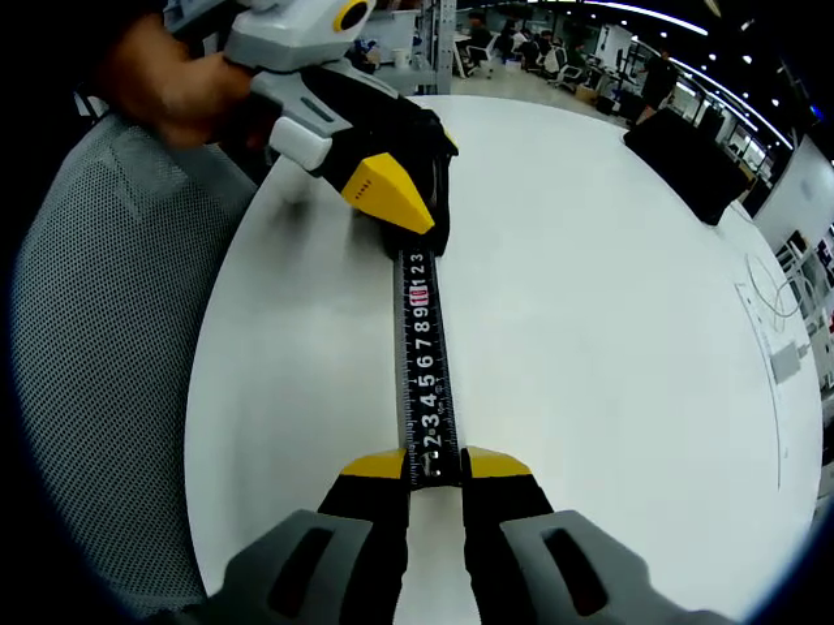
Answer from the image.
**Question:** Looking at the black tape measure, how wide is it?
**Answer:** approximately 2.4 cm

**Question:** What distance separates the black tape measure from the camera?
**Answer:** approximately 13.8 cm

